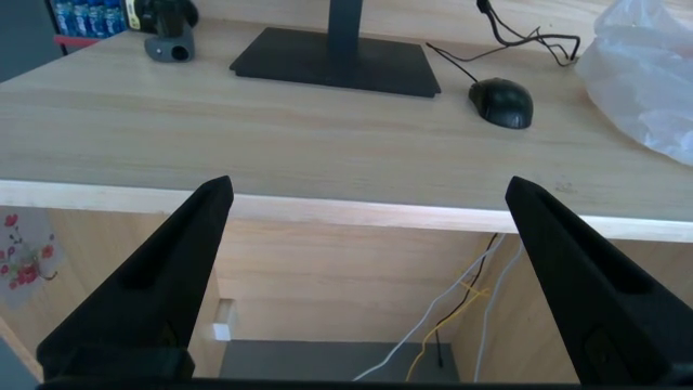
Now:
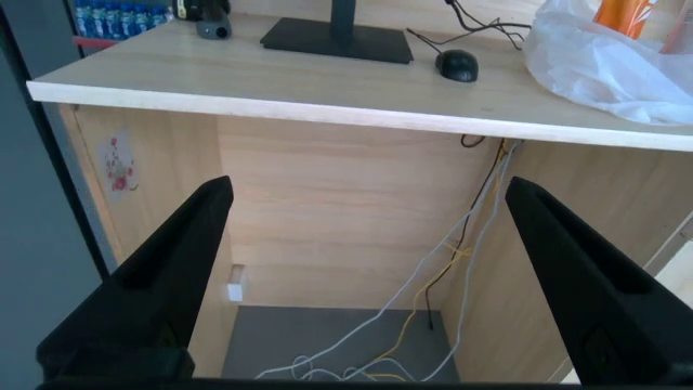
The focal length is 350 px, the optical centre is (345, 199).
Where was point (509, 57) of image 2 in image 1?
[556, 80]
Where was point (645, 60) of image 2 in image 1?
out of view
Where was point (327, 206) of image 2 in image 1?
[326, 239]
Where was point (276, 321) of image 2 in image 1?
[269, 357]
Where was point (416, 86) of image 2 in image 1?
[447, 137]
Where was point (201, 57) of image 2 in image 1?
[148, 93]
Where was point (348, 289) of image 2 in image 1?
[348, 323]
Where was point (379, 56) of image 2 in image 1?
[393, 86]
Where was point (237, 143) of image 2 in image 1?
hidden
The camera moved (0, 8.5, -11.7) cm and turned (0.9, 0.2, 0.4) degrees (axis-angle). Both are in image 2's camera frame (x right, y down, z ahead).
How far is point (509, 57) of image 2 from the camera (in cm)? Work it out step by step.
Same point in image 1: (556, 80)
Lens distortion: small
With the camera's turn undone = (556, 80) rotated by (-0.9, -0.2, -0.4) degrees = (552, 85)
Disparity in x = 552 - 509 = 43 px
Pixels from centre = 552 - 345 = 207 px
Depth = (focal length × move right - pixels from centre × move ahead) / disparity = (350 × 0 - 207 × (-11.7)) / 43 = (0 - (-2421.9)) / 43 = 2421.9 / 43 = 56.3 cm
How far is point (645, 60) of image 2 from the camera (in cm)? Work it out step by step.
Same point in image 1: out of view, so can't triangulate
Estimated depth ≈ 37.7 cm
